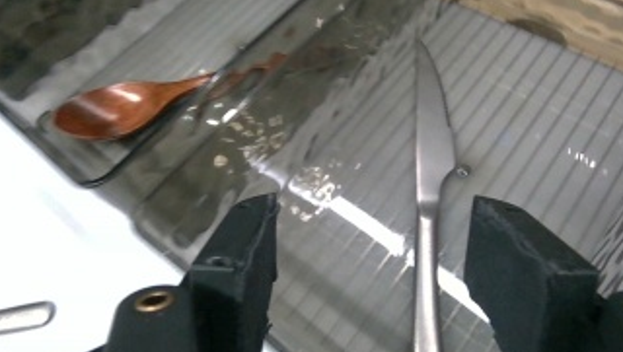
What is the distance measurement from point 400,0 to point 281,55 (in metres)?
0.101

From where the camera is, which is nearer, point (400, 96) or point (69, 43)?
point (400, 96)

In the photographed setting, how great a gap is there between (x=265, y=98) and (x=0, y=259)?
180 millimetres

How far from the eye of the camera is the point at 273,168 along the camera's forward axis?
236mm

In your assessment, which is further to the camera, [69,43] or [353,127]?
[69,43]

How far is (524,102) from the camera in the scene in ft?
0.799

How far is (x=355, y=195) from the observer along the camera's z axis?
23.0cm

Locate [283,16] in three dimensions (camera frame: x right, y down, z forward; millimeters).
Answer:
(-13, -73, 199)

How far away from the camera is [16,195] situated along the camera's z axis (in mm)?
267

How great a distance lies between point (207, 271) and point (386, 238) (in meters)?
0.156

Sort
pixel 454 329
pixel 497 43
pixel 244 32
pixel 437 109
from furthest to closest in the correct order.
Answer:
pixel 244 32, pixel 497 43, pixel 437 109, pixel 454 329

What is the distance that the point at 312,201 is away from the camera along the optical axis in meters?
0.232

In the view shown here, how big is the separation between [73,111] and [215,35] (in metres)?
0.107

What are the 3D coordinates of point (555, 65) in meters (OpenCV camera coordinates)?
(0.150, -0.068, 0.254)

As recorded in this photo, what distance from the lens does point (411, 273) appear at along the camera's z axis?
204 mm

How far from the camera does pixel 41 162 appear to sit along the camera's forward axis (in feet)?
0.905

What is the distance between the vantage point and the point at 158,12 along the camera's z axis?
0.329 metres

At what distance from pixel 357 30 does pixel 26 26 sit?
0.268 metres

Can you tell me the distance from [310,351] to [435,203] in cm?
9.7

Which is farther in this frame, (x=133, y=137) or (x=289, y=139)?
(x=133, y=137)

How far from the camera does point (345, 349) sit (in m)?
0.193

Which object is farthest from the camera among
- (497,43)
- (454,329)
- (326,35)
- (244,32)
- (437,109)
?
(244,32)

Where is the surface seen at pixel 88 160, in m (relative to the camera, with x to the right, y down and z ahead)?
(-0.135, -0.009, 0.262)
